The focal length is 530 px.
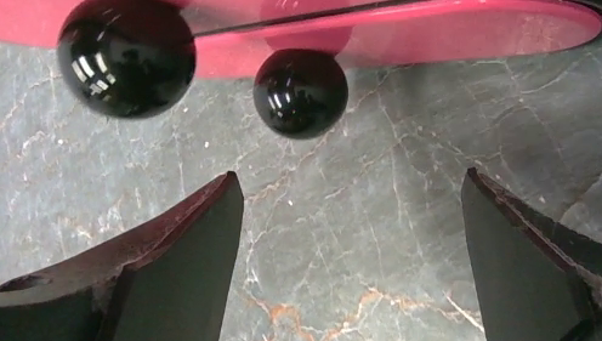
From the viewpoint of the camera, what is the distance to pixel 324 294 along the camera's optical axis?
20.6 cm

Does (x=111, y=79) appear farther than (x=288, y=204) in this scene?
No

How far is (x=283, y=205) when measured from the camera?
8.78 inches

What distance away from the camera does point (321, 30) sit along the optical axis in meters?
0.14

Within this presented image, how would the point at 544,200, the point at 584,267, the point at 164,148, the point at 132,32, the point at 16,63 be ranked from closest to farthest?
the point at 584,267 → the point at 132,32 → the point at 544,200 → the point at 164,148 → the point at 16,63

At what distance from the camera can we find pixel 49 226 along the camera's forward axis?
375mm

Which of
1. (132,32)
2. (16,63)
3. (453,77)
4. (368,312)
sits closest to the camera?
(132,32)

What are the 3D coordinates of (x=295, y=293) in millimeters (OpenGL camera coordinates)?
(-1, -49, -216)

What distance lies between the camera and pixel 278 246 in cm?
22.4

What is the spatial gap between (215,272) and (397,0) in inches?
2.90

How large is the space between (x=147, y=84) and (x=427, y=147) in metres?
0.10

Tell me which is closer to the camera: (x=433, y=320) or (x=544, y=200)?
(x=544, y=200)

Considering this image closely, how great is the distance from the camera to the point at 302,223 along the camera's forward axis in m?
0.21

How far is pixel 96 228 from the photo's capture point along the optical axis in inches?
13.01

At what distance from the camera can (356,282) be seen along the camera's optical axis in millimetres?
196

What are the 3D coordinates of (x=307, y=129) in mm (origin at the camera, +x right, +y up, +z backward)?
(2, 13, -164)

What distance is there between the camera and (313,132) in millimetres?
166

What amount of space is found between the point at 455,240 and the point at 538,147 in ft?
0.13

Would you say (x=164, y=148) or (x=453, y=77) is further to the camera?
(x=164, y=148)

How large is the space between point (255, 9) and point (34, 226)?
0.33 meters

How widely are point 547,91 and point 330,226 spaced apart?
9.5 centimetres

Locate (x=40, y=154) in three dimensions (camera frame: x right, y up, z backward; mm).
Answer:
(-183, 12, -393)

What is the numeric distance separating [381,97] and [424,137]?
24 millimetres
